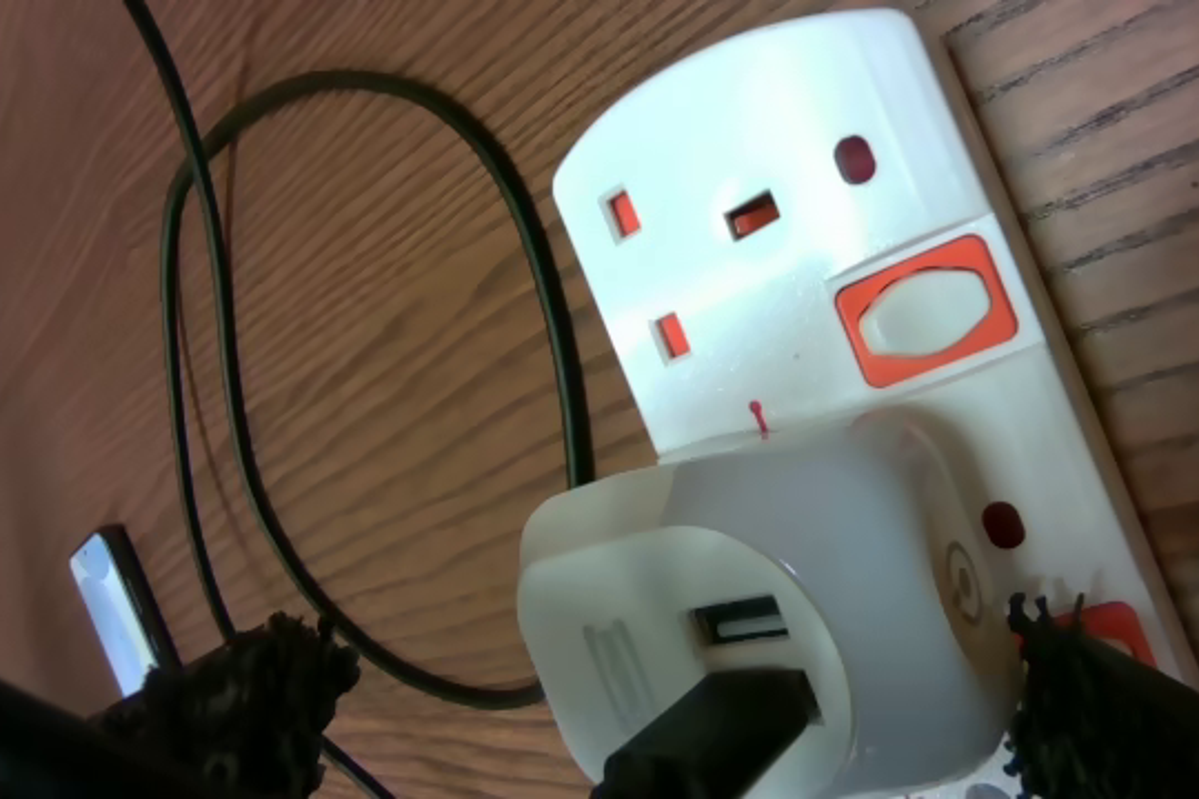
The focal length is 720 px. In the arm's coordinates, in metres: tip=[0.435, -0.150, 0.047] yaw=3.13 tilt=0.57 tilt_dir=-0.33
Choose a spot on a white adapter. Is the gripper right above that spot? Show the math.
White adapter: pixel (733, 553)
Going straight down, the gripper lands at: (683, 660)
Offset right in the picture ≈ 0.009 m
Offset up in the picture ≈ 0.020 m
Picture right, in the arm's axes = (cos(yaw), sin(yaw)) = (cos(3.13), sin(3.13)) = (-1.000, 0.012)
Picture up, in the arm's axes = (-sin(yaw), cos(yaw)) = (-0.012, -1.000)
Move = offset right × picture right + offset up × picture up = 0.009 × (-1.000, 0.012) + 0.020 × (-0.012, -1.000) = (-0.009, -0.020) m
Target = tip + move = (0.435, -0.150) + (-0.009, -0.020) = (0.426, -0.170) m
Distance to move = √((-0.009)² + (-0.020)²) = 0.022 m
Lined up (within 0.02 m)? 0.022 ≥ 0.02, so no
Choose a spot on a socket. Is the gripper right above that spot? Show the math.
Socket: pixel (760, 134)
Going straight down, the gripper lands at: (683, 660)
Offset right in the picture ≈ -0.006 m (measured parallel to the ground, though from here the point appears right of the landing spot)
Offset up in the picture ≈ 0.068 m
Picture right, in the arm's axes = (cos(yaw), sin(yaw)) = (cos(3.13), sin(3.13)) = (-1.000, 0.012)
Picture up, in the arm's axes = (-sin(yaw), cos(yaw)) = (-0.012, -1.000)
Move = offset right × picture right + offset up × picture up = -0.006 × (-1.000, 0.012) + 0.068 × (-0.012, -1.000) = (0.005, -0.068) m
Target = tip + move = (0.435, -0.150) + (0.005, -0.068) = (0.440, -0.218) m
Distance to move = √(0.005² + (-0.068)²) = 0.068 m
Lined up (within 0.02 m)? 0.068 ≥ 0.02, so no
